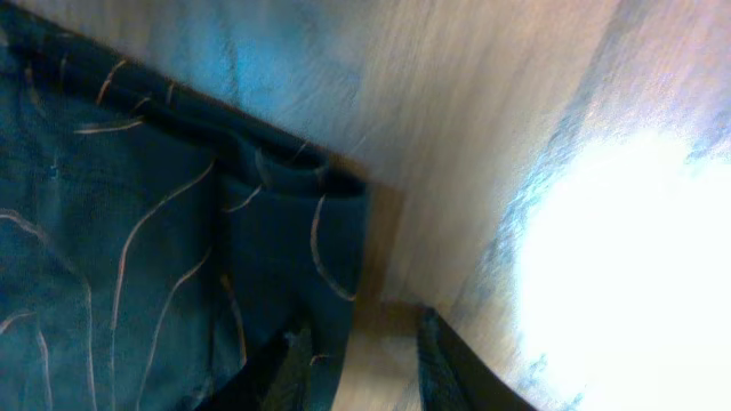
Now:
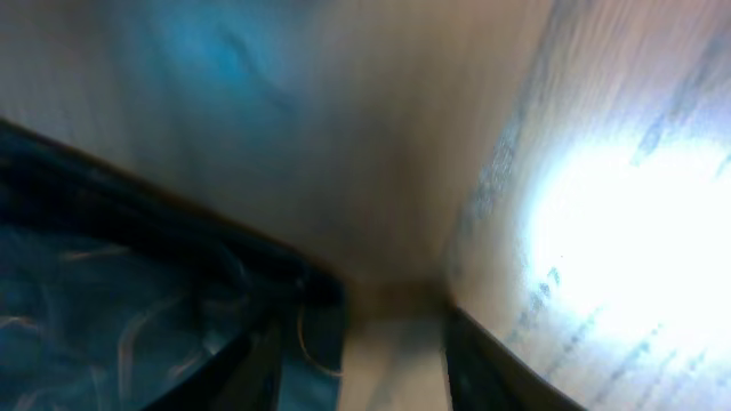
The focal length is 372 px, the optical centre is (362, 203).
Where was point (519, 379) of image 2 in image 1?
on the gripper
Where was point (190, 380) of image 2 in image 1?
on the gripper
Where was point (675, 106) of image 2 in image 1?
out of view
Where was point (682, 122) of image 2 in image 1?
out of view
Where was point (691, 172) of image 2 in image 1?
out of view
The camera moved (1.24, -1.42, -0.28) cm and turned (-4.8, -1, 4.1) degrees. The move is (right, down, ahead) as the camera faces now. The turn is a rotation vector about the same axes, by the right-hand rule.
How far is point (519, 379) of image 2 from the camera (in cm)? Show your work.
In image 1: it moves with the camera, so can't triangulate
Depth by eye ≈ 6.0 cm
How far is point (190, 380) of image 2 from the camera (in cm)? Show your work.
In image 1: it moves with the camera, so can't triangulate
Depth by eye ≈ 6.0 cm
